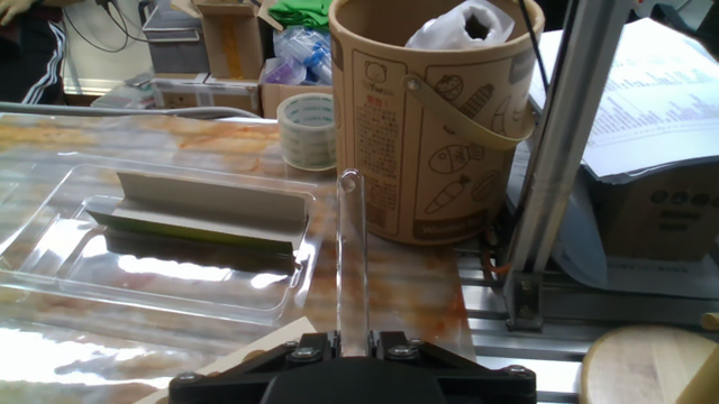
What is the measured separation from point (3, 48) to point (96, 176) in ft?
3.658

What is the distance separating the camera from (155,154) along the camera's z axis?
660 mm

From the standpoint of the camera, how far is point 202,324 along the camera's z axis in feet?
1.486

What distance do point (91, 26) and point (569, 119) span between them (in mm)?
2354

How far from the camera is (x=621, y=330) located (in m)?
0.451

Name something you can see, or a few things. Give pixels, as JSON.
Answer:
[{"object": "test tube", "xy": [351, 253]}]

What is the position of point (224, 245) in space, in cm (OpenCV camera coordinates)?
(-14.4, 4.9, 52.7)

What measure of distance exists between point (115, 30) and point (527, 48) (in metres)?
2.235

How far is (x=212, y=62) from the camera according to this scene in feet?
6.062

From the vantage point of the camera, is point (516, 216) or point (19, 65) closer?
point (516, 216)

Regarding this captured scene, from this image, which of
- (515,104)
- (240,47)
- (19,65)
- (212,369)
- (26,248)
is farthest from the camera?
(240,47)

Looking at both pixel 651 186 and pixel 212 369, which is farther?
pixel 651 186

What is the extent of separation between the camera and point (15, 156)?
0.643m

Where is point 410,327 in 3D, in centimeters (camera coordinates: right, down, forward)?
(4.3, 11.7, 45.9)

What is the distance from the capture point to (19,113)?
72.5 cm

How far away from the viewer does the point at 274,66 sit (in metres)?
1.838

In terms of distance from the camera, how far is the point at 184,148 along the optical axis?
0.672m

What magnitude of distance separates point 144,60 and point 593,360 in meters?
2.331
